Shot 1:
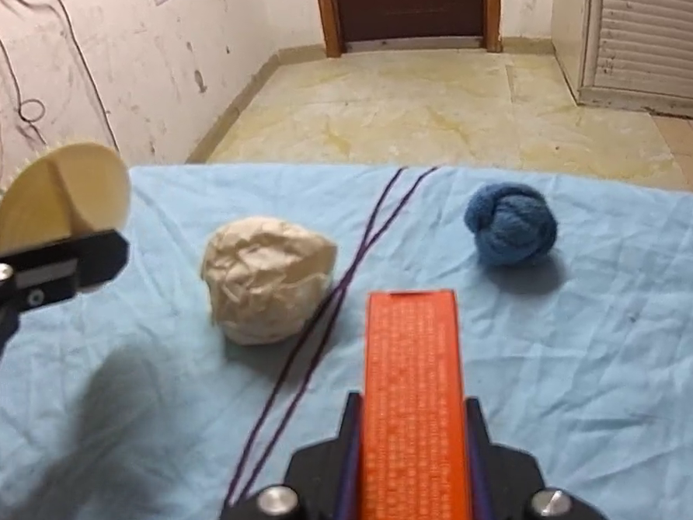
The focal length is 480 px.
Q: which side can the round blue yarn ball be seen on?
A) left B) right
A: B
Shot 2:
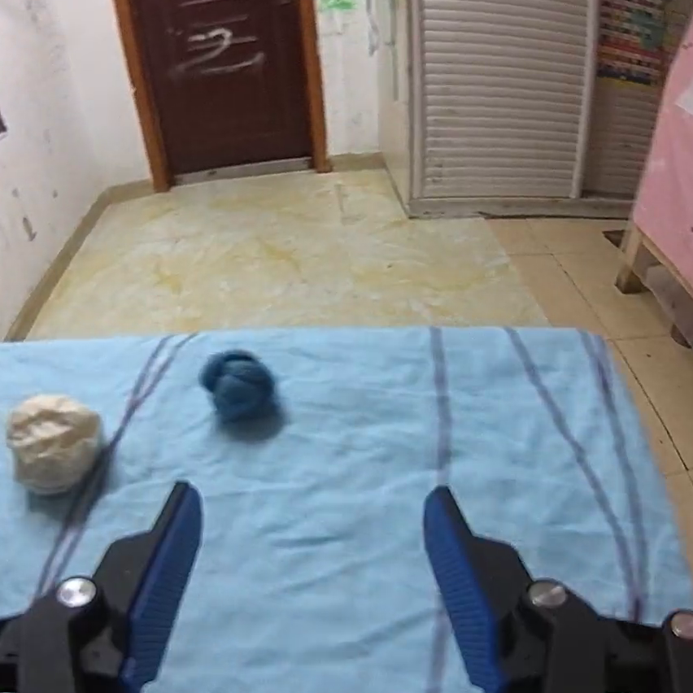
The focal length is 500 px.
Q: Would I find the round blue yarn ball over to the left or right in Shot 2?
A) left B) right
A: A
